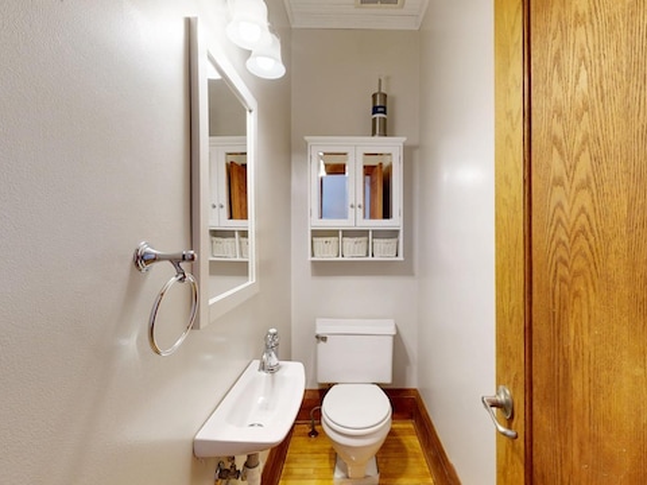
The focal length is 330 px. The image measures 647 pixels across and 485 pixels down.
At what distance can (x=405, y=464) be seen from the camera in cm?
177

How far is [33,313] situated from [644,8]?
87cm

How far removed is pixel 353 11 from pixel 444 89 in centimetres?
100

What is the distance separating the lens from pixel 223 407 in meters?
1.07

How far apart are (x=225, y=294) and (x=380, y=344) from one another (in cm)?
123

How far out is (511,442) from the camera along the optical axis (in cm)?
64

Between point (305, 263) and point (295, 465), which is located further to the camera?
point (305, 263)

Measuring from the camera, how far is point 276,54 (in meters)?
1.25

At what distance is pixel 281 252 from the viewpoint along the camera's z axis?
6.63 ft

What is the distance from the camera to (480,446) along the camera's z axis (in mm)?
1085

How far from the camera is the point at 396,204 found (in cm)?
206

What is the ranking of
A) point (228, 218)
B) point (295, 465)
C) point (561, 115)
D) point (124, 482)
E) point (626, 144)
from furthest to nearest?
point (295, 465) > point (228, 218) > point (124, 482) > point (561, 115) > point (626, 144)

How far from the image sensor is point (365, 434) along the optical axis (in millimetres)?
1490

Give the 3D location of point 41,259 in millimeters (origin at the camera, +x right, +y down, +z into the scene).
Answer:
(-377, 23, 485)

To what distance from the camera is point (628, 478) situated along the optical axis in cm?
39

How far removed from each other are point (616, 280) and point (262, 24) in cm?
125

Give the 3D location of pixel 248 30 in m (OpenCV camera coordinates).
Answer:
(-0.24, -0.71, 1.13)

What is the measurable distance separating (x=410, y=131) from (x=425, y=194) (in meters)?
0.52

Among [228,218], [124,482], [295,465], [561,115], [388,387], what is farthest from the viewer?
[388,387]

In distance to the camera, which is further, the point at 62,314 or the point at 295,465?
the point at 295,465

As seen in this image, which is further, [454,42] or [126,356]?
[454,42]

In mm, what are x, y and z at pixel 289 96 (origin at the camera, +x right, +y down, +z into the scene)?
(-213, -967, 2214)

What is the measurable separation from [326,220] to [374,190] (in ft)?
1.16
